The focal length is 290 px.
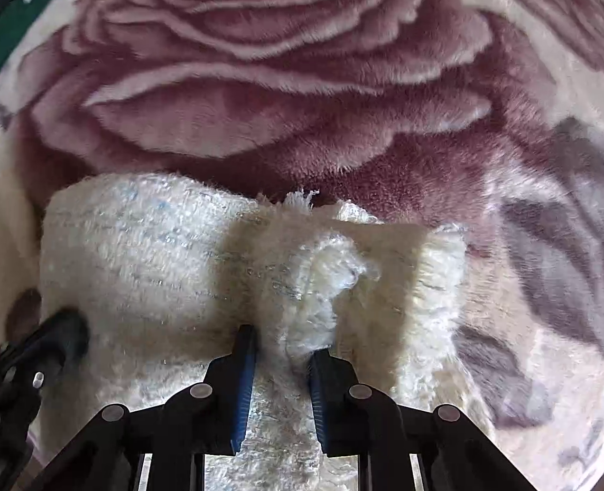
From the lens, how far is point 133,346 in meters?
0.100

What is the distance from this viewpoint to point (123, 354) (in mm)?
98

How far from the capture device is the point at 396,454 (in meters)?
0.051

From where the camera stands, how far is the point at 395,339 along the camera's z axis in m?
0.103

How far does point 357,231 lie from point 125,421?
103mm

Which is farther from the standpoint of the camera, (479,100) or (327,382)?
(479,100)

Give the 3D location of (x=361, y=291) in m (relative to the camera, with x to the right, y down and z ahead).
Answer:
(0.023, 0.017, 0.112)

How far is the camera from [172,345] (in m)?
0.104

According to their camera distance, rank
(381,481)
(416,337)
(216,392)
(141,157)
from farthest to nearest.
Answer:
(141,157), (416,337), (216,392), (381,481)

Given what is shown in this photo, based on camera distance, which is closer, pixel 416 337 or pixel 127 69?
pixel 416 337

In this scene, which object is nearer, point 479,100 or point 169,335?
point 169,335

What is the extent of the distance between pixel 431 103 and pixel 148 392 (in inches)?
8.24

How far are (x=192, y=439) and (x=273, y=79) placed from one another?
6.86 inches

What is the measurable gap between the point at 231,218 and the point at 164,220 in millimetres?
28

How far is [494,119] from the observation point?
0.502 feet

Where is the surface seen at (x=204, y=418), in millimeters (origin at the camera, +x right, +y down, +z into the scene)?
(-24, 44, 64)

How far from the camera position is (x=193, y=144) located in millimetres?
152

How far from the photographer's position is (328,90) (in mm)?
155

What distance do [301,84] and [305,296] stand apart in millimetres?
122

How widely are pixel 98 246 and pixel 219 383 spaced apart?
0.251 feet

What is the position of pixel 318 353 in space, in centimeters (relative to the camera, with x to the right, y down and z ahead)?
(0.6, 3.8, 10.1)

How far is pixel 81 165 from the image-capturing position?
0.151 m

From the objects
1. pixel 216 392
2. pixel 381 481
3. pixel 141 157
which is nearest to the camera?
pixel 381 481
